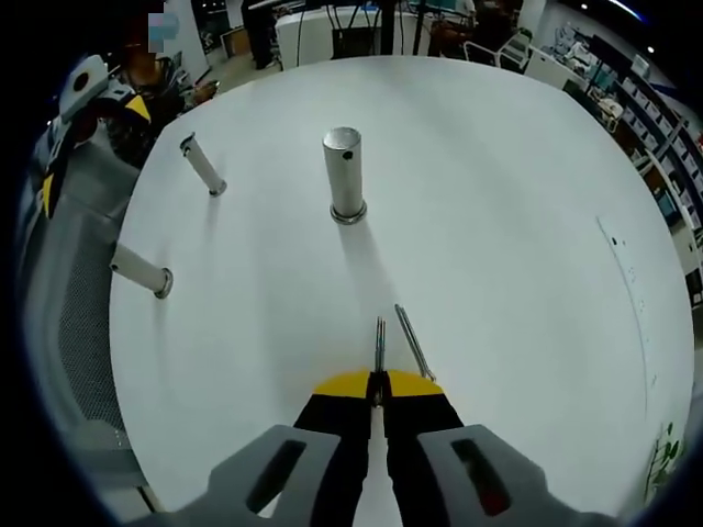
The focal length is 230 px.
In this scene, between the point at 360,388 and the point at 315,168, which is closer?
the point at 360,388

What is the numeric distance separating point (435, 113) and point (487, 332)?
239 mm

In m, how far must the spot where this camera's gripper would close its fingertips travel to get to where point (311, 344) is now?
0.04

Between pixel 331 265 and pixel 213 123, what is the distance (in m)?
0.29

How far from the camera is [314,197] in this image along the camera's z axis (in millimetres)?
169

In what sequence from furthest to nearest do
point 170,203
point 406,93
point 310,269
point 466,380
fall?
point 406,93 > point 170,203 > point 310,269 > point 466,380

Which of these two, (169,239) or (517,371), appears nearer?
(517,371)

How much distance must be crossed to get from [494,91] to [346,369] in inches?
18.24

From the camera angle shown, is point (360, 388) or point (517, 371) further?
point (517, 371)

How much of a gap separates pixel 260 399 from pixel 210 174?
176 millimetres

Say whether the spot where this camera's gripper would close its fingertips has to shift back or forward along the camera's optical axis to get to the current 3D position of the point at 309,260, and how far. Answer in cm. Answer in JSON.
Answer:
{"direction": "forward", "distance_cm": 2.3}

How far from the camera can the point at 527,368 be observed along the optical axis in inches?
4.74

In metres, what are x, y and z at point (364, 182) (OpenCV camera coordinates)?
(-0.002, -0.068, 0.174)

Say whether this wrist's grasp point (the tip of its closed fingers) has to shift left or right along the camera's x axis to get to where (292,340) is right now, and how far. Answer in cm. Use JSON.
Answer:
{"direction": "left", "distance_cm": 4.8}

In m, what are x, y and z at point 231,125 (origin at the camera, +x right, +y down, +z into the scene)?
(-0.174, -0.185, 0.220)

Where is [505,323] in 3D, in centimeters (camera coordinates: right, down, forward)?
(9.3, 3.6, 13.3)

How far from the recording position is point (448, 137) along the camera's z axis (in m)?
0.20

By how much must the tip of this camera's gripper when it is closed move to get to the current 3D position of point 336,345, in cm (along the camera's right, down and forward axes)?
(-2.1, -1.8, 0.4)

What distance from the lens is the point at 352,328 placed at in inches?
5.23

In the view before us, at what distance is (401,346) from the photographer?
0.423 feet

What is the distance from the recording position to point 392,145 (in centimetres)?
19.3

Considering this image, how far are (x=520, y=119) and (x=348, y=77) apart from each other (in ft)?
0.87

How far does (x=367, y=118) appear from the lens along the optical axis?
0.21m

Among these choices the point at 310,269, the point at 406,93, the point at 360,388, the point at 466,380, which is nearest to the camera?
the point at 360,388

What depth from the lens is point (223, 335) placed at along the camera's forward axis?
0.13 meters

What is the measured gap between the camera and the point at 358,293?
0.14 metres

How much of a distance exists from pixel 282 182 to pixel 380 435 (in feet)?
0.64
